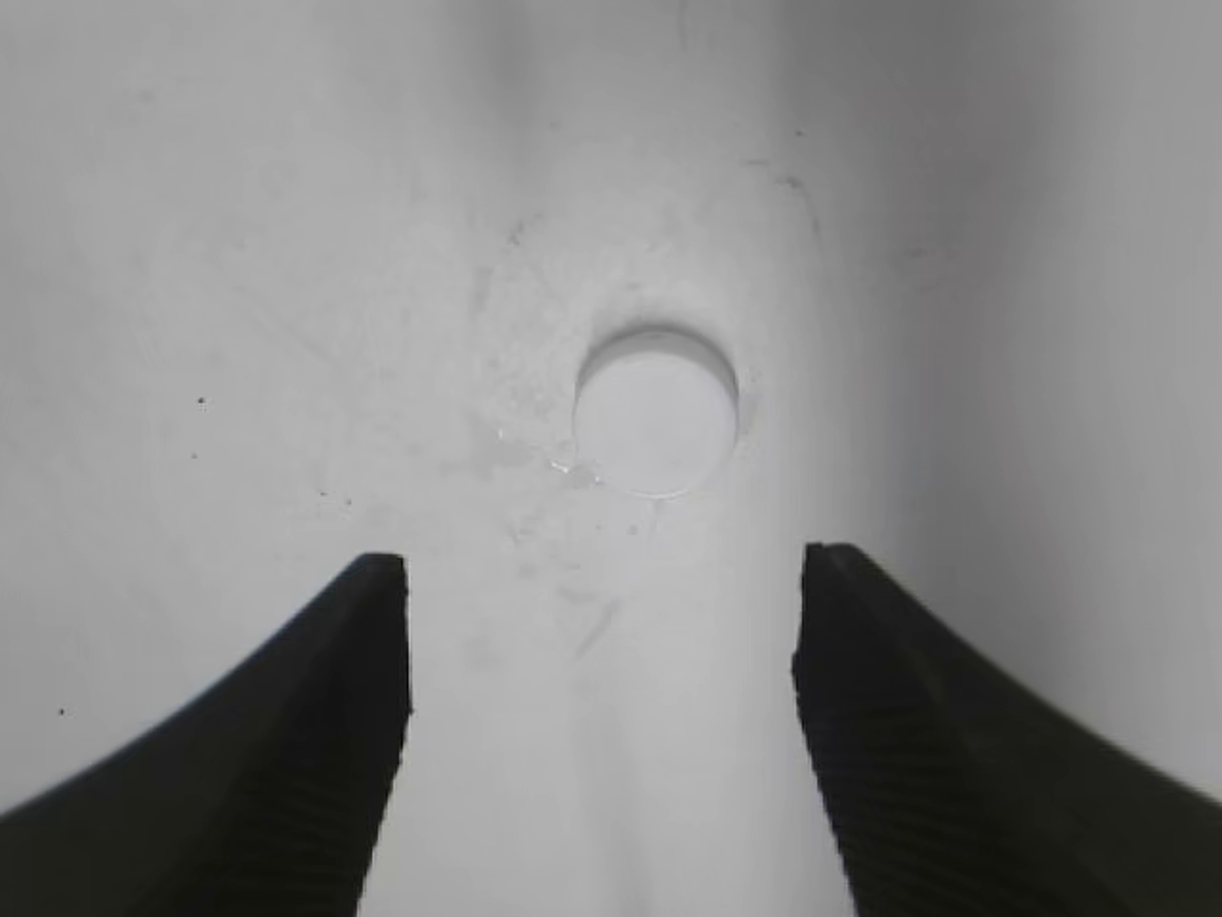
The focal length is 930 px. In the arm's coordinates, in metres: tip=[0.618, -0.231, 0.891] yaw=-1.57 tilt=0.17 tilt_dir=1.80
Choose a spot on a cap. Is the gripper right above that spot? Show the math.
Cap: pixel (655, 413)
Spot straight below the gripper: (672, 331)
Error right in the picture ≈ -0.003 m
Error up in the picture ≈ -0.020 m
Picture right, in the arm's axes = (cos(yaw), sin(yaw)) = (cos(-1.57), sin(-1.57)) = (0.001, -1.000)
Picture up, in the arm's axes = (-sin(yaw), cos(yaw)) = (1.000, 0.001)
Move = error right · picture right + error up · picture up = -0.003 · (0.001, -1.000) + (-0.020) · (1.000, 0.001) = (-0.020, 0.003) m
Goal = tip + move = (0.618, -0.231) + (-0.020, 0.003) = (0.598, -0.228) m
Length of the move = √((-0.020)² + 0.003²) = 0.02022 m
Lined up (within 0.02 m)? 0.02022 ≥ 0.02, so no
